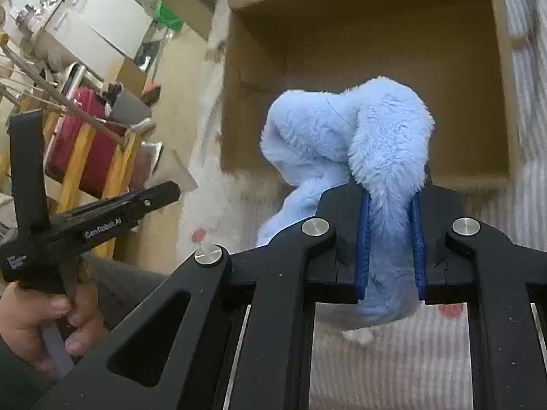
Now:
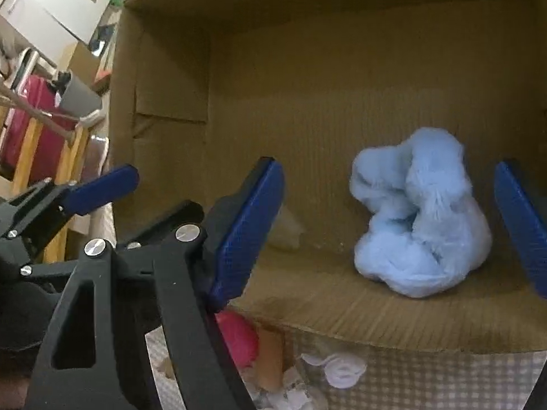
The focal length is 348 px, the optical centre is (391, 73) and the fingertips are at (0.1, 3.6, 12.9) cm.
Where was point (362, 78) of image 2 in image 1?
[390, 56]
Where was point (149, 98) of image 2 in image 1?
[249, 73]
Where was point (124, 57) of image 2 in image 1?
[233, 47]
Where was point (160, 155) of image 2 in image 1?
[255, 113]
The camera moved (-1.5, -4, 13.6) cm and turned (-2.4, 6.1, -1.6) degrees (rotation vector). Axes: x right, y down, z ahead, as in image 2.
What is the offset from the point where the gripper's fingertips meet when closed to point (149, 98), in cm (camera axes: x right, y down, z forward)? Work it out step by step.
In image 1: (249, 73)
Lens distortion: too large to triangulate
Estimated depth: about 22.3 cm
Right of the camera: about -18.9 cm
Down from the camera: about 1.9 cm
Offset = (right, down, depth) - fingertips = (-18.9, 1.9, 22.3) - (0.1, 3.6, 12.9) = (-19.0, -1.7, 9.4) cm
Between the fingers? no
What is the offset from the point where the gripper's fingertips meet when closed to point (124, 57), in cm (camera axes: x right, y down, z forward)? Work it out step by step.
In image 1: (233, 47)
Lens distortion: too large to triangulate
Estimated depth: about 20.1 cm
Right of the camera: about -19.8 cm
Down from the camera: about -1.2 cm
Offset = (right, down, depth) - fingertips = (-19.8, -1.2, 20.1) - (0.1, 3.6, 12.9) = (-19.9, -4.8, 7.2) cm
Between the fingers? no
